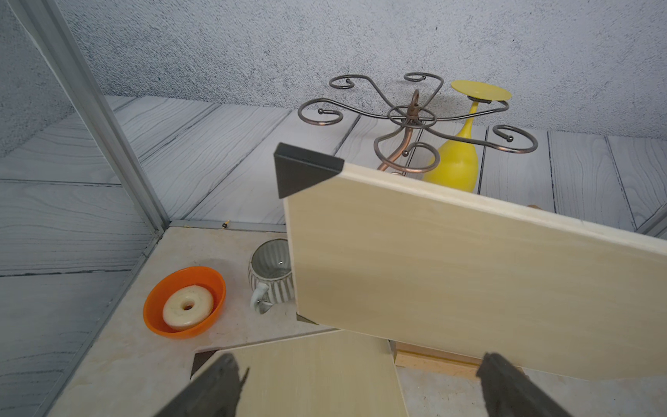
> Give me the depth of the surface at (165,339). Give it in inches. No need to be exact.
It's roughly 17 in from the lens.
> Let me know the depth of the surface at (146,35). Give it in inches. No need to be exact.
The surface at (146,35) sits about 16 in away.
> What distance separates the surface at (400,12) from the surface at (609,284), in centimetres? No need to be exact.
The distance is about 38 cm.
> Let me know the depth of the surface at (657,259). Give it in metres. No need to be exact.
The surface at (657,259) sits about 0.13 m away.
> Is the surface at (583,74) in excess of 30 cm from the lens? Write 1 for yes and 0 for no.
1
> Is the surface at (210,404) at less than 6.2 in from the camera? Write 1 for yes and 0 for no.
1
